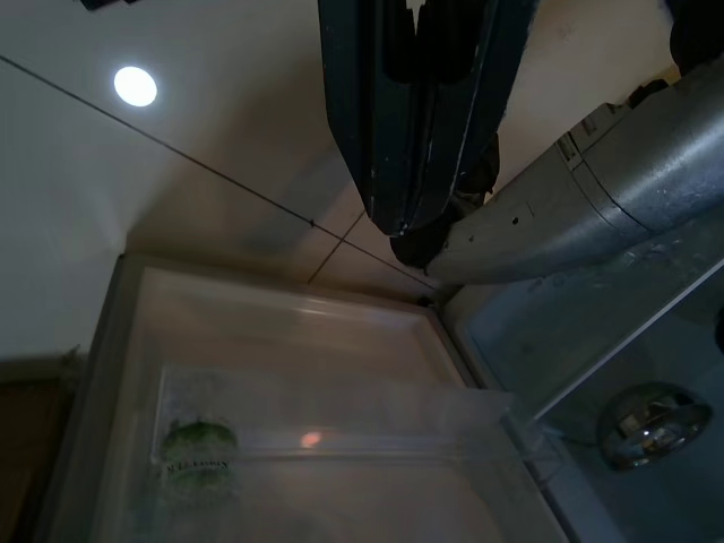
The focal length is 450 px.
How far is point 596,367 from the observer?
64.9 cm

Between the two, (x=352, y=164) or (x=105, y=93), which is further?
(x=105, y=93)

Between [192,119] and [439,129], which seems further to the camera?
[192,119]

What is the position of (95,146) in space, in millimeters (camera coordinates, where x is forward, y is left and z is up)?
(531, 318, 160)

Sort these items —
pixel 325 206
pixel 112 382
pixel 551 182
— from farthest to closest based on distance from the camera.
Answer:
pixel 325 206 → pixel 112 382 → pixel 551 182

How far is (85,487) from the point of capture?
381 millimetres

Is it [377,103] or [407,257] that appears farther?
[407,257]

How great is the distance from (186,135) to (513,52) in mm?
565

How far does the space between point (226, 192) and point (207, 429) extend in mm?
335

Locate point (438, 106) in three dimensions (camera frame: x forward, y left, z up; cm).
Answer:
(7.1, -1.2, 2.8)

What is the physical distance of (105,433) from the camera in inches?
16.51

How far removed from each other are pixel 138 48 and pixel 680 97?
505 millimetres

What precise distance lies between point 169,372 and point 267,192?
0.305 metres

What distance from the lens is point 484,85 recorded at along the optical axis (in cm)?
6.9

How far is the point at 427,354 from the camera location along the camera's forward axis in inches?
30.49

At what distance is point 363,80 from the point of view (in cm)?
7.1

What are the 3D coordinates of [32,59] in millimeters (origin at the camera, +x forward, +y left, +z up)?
(462, 342, 229)

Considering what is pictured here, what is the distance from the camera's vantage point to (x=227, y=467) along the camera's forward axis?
404 mm

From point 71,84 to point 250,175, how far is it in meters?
0.221

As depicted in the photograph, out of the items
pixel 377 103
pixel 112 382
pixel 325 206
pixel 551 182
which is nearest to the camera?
pixel 377 103

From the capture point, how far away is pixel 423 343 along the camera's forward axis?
30.94 inches

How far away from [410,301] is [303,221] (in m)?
0.288

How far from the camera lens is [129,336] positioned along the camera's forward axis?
20.21 inches
